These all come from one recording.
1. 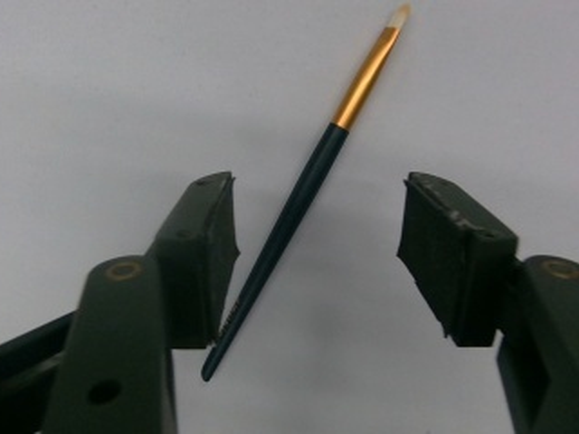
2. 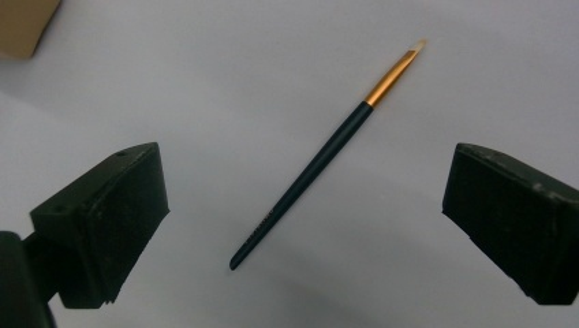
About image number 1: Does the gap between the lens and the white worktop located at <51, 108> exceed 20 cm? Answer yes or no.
No
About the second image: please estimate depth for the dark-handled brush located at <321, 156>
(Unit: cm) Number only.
15.0
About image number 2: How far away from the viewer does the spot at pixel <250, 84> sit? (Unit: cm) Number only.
15.5
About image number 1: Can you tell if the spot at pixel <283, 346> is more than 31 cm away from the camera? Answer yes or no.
No
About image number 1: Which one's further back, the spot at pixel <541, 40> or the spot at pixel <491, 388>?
spot at pixel <491, 388>
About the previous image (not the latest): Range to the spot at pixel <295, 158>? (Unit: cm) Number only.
13.5
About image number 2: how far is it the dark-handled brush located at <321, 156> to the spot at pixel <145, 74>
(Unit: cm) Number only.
10.5
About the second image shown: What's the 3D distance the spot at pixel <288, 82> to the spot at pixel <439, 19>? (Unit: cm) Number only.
8.1
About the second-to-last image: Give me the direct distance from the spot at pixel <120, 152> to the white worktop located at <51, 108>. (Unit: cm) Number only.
2.7
